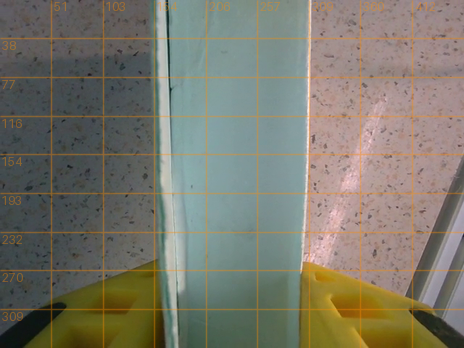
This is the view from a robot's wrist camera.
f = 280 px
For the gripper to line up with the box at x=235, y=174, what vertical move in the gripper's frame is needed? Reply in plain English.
In the wrist view, the vertical jog that puts the tool tip in line with the box at x=235, y=174 is 40 mm up.
